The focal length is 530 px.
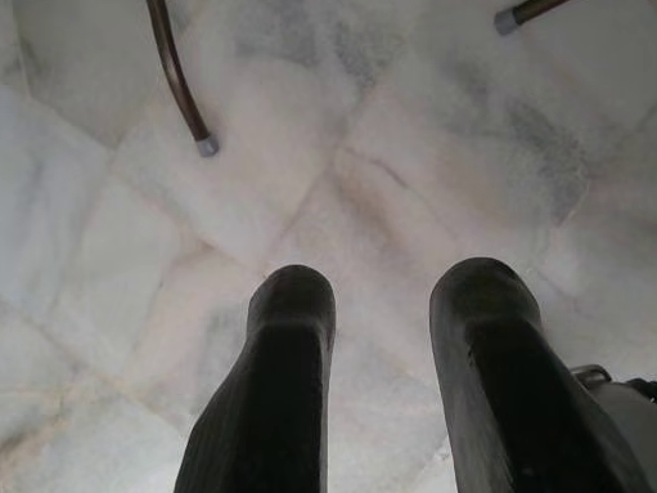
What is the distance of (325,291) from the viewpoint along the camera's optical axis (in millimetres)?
113

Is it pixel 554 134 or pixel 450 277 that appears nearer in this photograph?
pixel 450 277

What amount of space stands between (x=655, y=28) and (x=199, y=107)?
20.25 inches

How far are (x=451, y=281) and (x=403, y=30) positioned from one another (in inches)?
22.65

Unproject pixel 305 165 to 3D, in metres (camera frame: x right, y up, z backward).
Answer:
(-0.027, 0.096, -0.630)

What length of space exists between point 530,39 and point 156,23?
0.43 meters

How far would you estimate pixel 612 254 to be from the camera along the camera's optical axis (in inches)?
21.73

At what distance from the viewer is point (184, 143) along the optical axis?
66.4 cm

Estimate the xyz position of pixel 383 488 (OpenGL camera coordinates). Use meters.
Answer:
(0.065, -0.285, -0.602)

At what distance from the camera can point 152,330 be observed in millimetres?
681

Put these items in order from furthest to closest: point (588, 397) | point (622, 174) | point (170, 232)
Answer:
point (170, 232) > point (622, 174) > point (588, 397)

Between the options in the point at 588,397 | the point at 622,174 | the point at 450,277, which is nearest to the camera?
the point at 588,397

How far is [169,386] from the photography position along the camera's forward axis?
67.5cm

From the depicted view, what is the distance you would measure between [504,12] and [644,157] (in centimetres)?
21.8

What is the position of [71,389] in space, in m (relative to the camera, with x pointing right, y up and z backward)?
(-0.350, -0.195, -0.715)

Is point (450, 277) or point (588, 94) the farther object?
point (588, 94)

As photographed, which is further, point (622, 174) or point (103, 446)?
point (103, 446)

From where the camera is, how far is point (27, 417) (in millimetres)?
734

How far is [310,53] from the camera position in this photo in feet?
2.06

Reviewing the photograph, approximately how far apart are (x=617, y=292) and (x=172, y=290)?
0.52 m

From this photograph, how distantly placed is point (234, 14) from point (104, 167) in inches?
10.09

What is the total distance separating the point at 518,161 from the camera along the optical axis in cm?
57.6

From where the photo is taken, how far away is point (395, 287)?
0.60 meters
